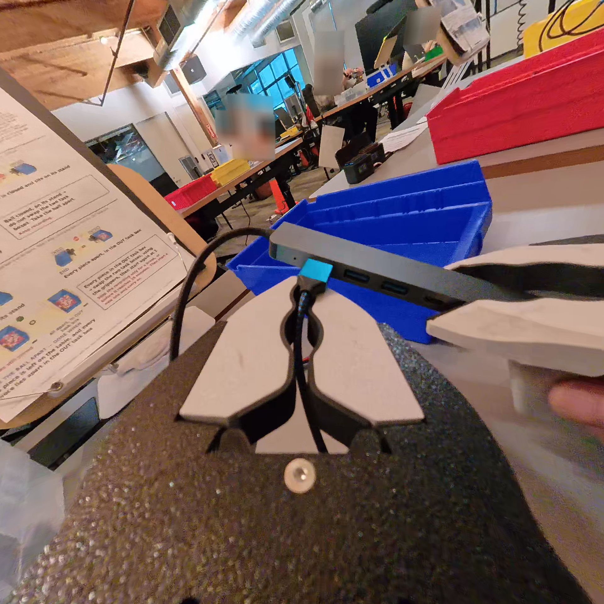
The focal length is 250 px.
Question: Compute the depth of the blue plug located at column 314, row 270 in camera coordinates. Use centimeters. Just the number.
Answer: 11.7

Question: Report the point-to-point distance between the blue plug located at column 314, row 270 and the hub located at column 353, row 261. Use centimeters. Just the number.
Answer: 2.0

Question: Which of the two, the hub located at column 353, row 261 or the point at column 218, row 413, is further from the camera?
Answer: hub located at column 353, row 261

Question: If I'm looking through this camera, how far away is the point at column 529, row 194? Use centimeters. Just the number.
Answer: 36.9

